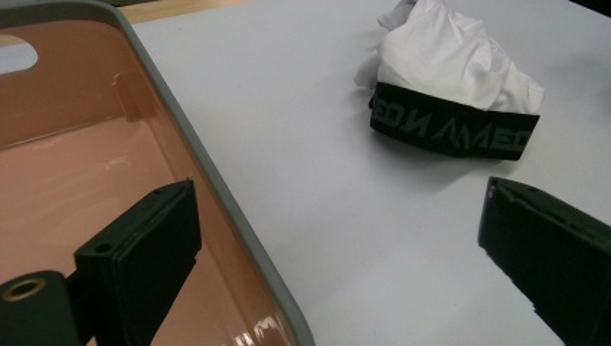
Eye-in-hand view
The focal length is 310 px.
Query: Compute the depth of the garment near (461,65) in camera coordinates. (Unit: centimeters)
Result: Its depth is about 22.8 cm.
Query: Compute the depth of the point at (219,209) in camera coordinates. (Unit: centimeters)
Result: Its depth is about 11.9 cm.
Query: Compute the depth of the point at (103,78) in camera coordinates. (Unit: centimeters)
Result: Its depth is about 22.4 cm.
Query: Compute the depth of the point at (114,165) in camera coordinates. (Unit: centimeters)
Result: Its depth is about 22.3 cm.
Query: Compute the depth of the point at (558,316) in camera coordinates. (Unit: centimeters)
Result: Its depth is about 6.8 cm.
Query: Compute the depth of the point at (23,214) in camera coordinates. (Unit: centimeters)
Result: Its depth is about 19.6 cm.
